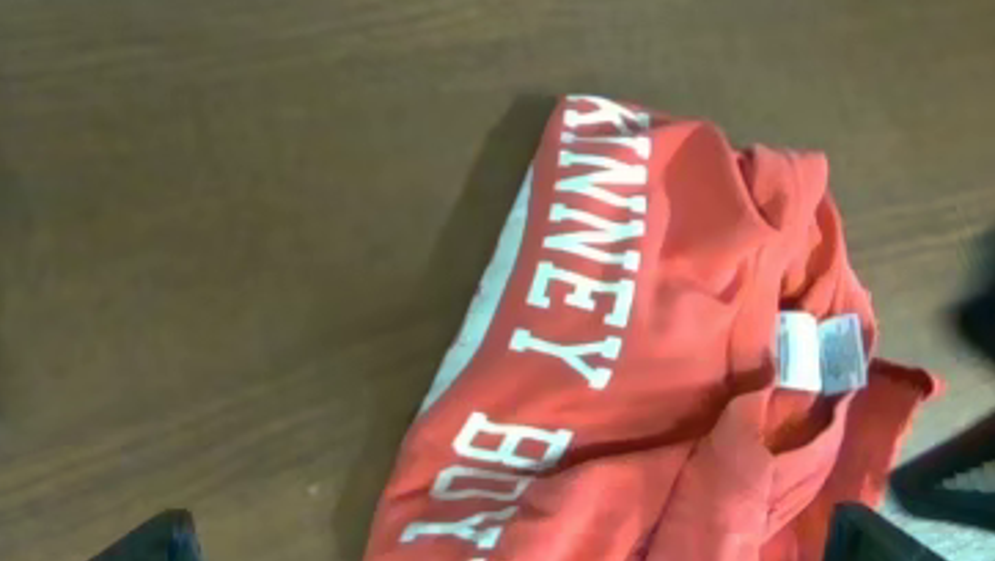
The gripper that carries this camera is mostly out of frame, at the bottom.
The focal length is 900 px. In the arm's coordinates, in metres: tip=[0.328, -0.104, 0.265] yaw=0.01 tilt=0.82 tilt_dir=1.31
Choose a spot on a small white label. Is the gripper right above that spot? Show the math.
Small white label: at (795, 334)
Where the gripper would land: (317, 541)
Gap right in the picture: about 0.197 m
Gap up in the picture: about 0.088 m
Picture right, in the arm's axes = (cos(yaw), sin(yaw)) = (cos(0.01), sin(0.01)) = (1.000, 0.010)
Picture up, in the arm's axes = (-sin(yaw), cos(yaw)) = (-0.010, 1.000)
Move = gap right * picture right + gap up * picture up = 0.197 * (1.000, 0.010) + 0.088 * (-0.010, 1.000) = (0.196, 0.090) m
Target = tip + move = (0.328, -0.104) + (0.196, 0.090) = (0.524, -0.014) m
Length of the move = sqrt(0.196^2 + 0.090^2) = 0.216 m
Lined up (within 0.02 m)? 0.216 >= 0.02, so no
